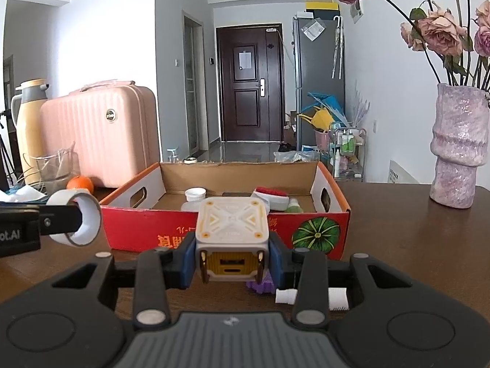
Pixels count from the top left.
1. In this picture, how far from the camera is the box at (143, 217)?
32.7 centimeters
2. Is the breadth of the cream cube gadget at (232, 233) smaller than 1 centimeter? (yes/no)
no
3. Estimate the distance from the camera to the cream cube gadget at (232, 233).
12.9 centimeters
4. Can you estimate how far the cream cube gadget at (232, 233) is from the box at (143, 217)?
22.9 centimeters
